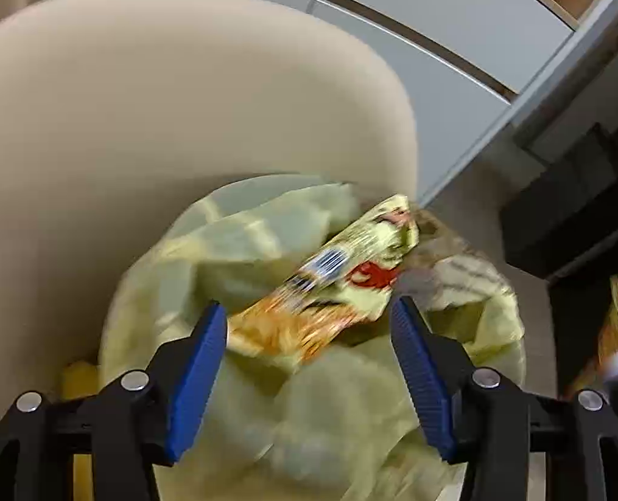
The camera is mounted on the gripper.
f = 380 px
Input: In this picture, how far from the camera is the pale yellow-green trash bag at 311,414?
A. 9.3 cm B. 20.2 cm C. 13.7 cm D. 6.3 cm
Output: C. 13.7 cm
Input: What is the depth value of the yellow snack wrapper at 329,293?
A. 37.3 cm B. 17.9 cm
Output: B. 17.9 cm
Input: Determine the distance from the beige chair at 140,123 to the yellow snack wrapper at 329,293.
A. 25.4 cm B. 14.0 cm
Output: B. 14.0 cm
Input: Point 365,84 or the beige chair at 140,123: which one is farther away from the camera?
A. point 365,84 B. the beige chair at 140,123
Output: A. point 365,84
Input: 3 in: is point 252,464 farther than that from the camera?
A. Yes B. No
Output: A. Yes
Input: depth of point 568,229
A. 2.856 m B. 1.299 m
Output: B. 1.299 m
